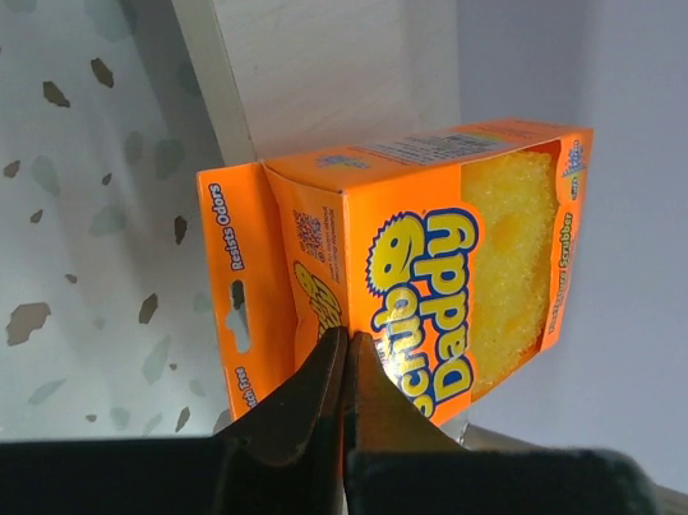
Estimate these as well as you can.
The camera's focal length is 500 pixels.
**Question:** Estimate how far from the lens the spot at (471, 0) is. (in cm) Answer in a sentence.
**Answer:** The distance between the lens and the spot at (471, 0) is 35.5 cm.

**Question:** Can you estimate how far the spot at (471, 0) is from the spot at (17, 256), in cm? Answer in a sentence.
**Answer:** The segment joining the spot at (17, 256) and the spot at (471, 0) has a length of 33.1 cm.

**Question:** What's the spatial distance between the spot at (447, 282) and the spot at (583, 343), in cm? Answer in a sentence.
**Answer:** Between the spot at (447, 282) and the spot at (583, 343), the distance is 38.7 cm.

